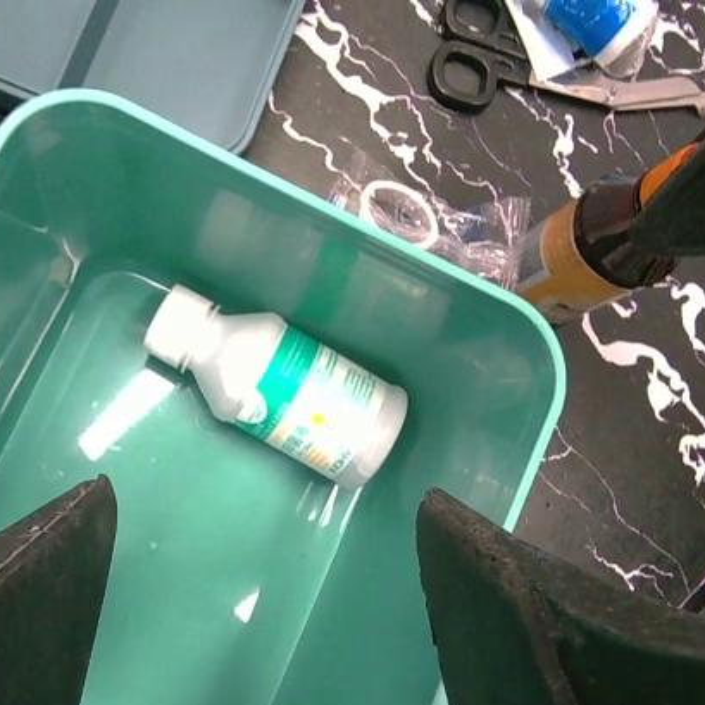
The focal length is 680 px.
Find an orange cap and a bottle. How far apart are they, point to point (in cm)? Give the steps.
Orange cap: at (655, 176), depth ≈ 22.4 cm
Bottle: at (269, 380), depth ≈ 24.3 cm
Gap across the image ≈ 14.6 cm
Depth gap = 24.3 − 22.4 = 1.9 cm
Straight-line distance = √(gap across the image² + depth gap²) = √(14.6² + 1.9²) = 14.7 cm
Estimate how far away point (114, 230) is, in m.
0.24
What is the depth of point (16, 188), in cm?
17.4
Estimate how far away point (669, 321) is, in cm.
32.3
